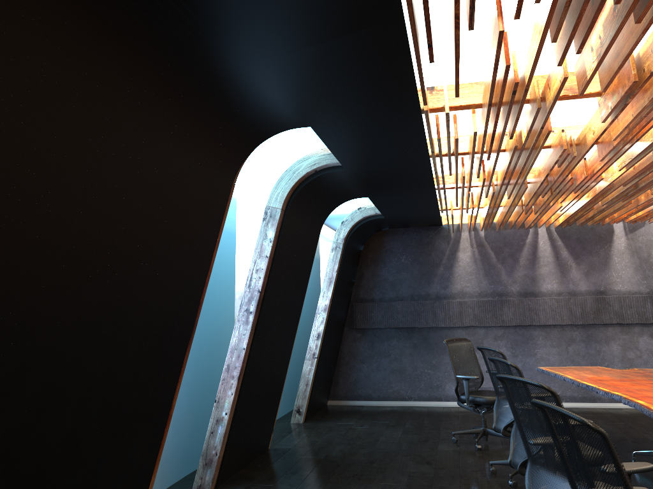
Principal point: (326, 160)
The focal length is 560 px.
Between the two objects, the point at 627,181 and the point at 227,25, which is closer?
the point at 227,25

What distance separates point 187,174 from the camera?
147 inches

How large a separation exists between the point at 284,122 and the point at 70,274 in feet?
6.45

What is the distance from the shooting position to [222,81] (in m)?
3.45

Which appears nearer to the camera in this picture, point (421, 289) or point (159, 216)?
point (159, 216)

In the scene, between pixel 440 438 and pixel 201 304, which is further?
pixel 440 438

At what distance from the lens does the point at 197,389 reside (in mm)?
6169

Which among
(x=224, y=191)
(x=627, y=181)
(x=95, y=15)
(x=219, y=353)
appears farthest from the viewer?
(x=219, y=353)

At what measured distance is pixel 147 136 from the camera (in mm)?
3232

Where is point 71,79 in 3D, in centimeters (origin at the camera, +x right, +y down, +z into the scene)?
(-117, -38, 257)

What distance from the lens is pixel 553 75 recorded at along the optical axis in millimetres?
3586

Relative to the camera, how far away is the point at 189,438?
19.3 feet

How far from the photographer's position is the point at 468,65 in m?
4.64

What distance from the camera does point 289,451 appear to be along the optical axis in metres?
6.68

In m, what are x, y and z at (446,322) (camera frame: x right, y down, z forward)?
(2.10, 2.83, 9.78)

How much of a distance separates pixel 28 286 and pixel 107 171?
0.68 metres

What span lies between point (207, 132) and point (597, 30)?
2.46 meters

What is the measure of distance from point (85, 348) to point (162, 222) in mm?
860

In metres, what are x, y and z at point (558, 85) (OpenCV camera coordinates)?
(1.44, -0.47, 3.48)

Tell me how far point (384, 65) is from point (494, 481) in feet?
14.1

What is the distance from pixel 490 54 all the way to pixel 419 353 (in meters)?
7.67

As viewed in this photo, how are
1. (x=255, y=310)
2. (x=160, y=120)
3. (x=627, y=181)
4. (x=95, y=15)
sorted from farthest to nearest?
1. (x=627, y=181)
2. (x=255, y=310)
3. (x=160, y=120)
4. (x=95, y=15)

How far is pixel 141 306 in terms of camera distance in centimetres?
350
